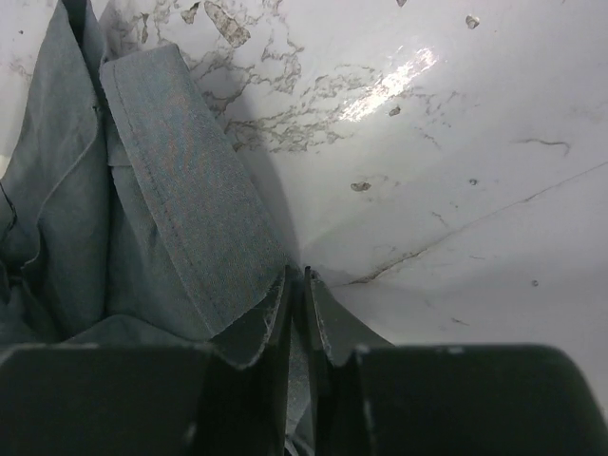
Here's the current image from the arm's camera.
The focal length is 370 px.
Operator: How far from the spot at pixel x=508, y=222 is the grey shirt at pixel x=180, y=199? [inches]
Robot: approx. 4.5 inches
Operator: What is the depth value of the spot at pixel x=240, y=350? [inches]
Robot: approx. 3.0 inches
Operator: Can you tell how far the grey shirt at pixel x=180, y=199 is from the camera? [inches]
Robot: approx. 5.7 inches
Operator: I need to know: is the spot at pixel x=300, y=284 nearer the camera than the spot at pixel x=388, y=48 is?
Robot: no
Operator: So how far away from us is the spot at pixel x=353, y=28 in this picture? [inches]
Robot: approx. 4.8 inches
